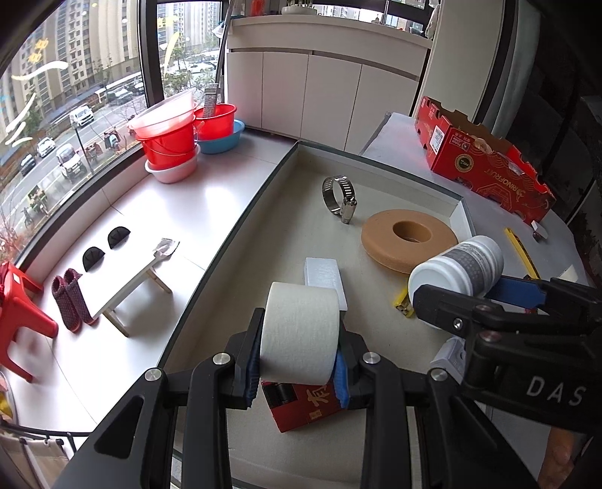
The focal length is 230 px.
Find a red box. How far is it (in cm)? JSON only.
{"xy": [448, 131], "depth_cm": 25.1}
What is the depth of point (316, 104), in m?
1.078
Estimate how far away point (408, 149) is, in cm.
34.9
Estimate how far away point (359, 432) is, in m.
0.109
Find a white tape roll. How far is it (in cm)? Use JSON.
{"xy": [300, 337], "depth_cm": 8.5}
